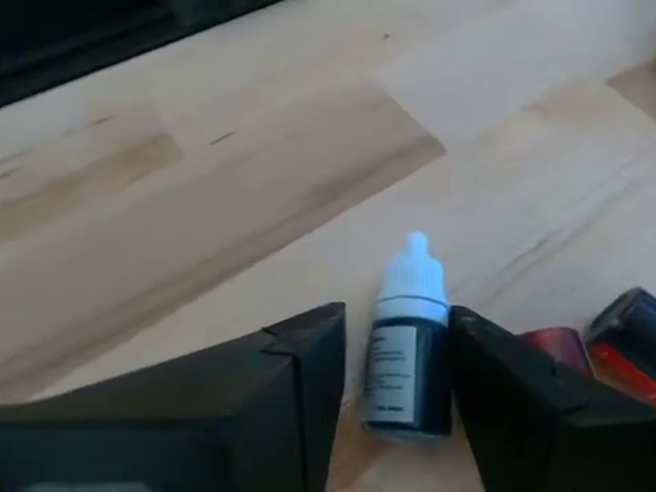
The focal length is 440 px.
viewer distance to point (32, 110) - 146 millimetres.
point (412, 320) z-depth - 99 millimetres.
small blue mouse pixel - Small blue mouse not found.
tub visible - False.
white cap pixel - (414, 280)
